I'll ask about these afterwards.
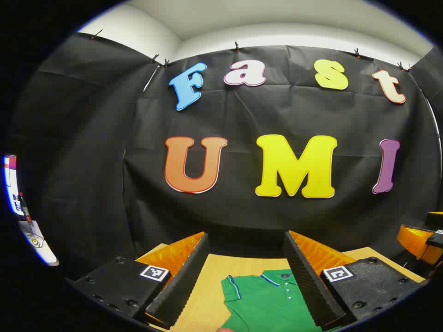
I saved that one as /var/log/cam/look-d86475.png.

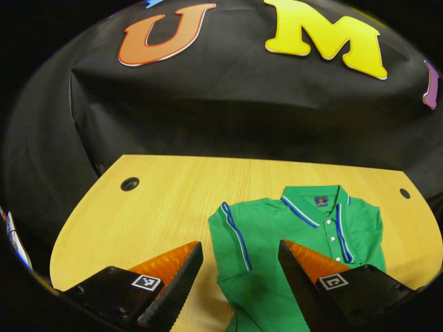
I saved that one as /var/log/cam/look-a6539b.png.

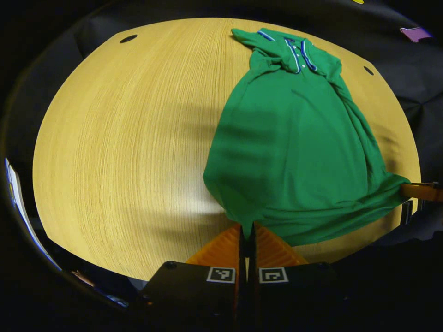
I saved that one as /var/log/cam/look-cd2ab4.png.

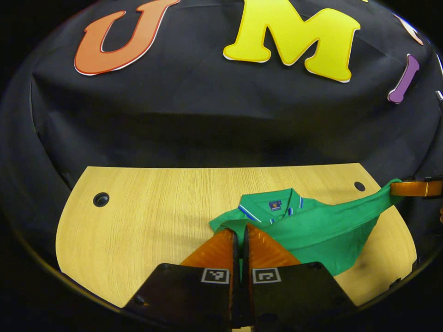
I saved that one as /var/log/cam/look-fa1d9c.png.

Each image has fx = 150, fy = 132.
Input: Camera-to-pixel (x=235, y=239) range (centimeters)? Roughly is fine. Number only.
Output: 11
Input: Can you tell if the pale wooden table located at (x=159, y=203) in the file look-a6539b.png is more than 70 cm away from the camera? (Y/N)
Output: N
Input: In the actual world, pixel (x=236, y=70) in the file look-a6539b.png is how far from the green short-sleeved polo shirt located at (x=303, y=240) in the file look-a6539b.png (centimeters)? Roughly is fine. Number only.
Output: 44
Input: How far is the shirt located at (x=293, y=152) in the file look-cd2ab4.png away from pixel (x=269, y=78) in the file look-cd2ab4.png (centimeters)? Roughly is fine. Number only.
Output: 15
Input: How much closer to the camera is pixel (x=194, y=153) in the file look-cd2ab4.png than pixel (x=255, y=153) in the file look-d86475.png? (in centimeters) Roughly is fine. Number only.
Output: 43
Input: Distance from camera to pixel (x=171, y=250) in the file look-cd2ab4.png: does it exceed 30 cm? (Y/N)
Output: N
